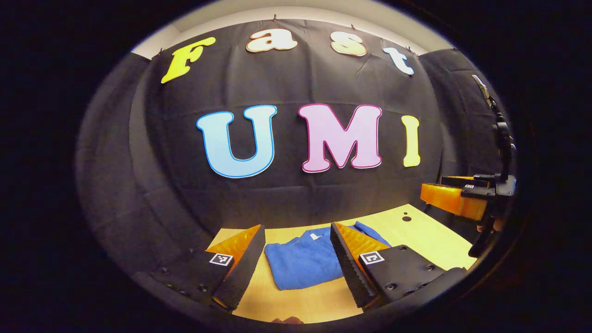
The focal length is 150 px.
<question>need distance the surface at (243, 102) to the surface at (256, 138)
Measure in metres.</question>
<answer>0.183</answer>
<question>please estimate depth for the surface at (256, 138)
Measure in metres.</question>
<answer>0.559</answer>
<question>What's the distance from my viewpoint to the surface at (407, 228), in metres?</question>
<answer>0.483</answer>
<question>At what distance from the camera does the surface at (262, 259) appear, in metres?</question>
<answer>0.478</answer>
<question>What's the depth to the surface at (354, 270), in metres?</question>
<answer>0.061</answer>
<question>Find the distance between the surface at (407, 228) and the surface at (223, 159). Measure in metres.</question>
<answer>0.890</answer>
